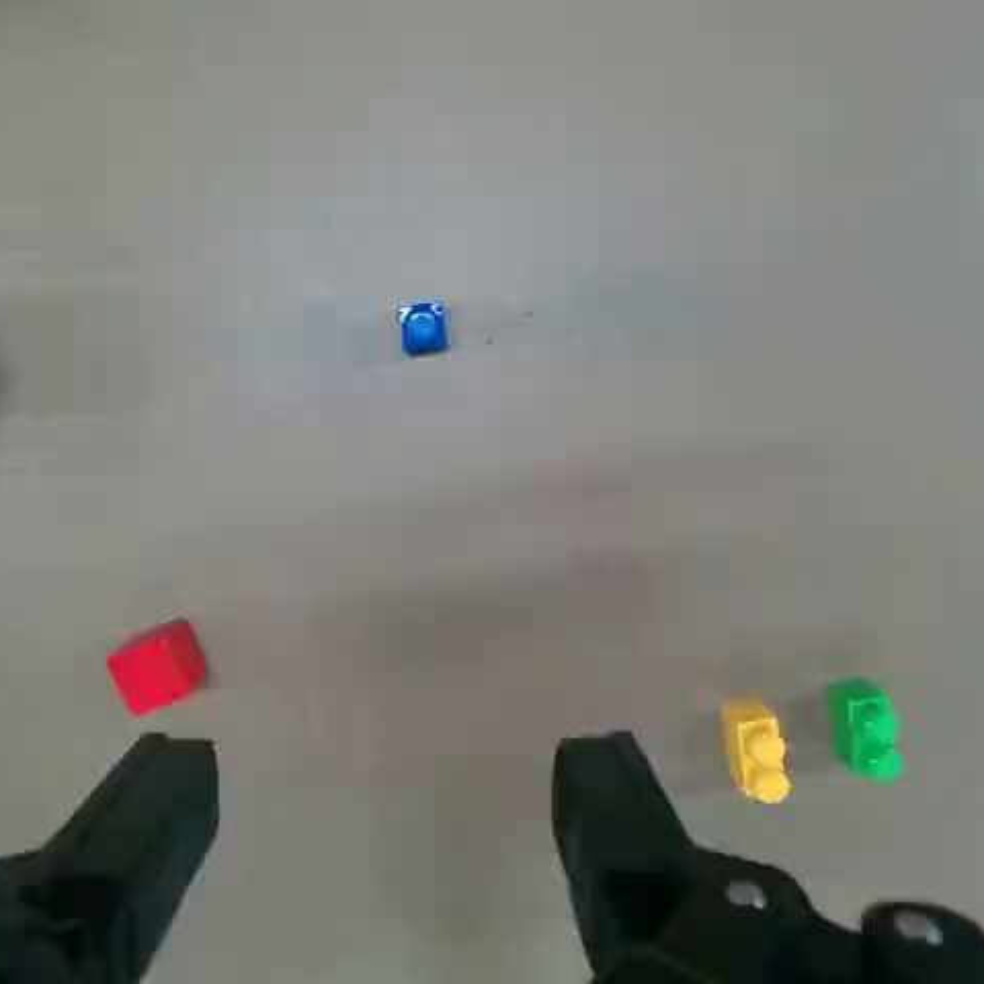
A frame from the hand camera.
> Would the red cube at 158,667 make it through a 110 mm-wide passage?
yes
> Report the point-to-point distance between the red cube at 158,667 and the blue cube at 423,326. (in millimeters)
309
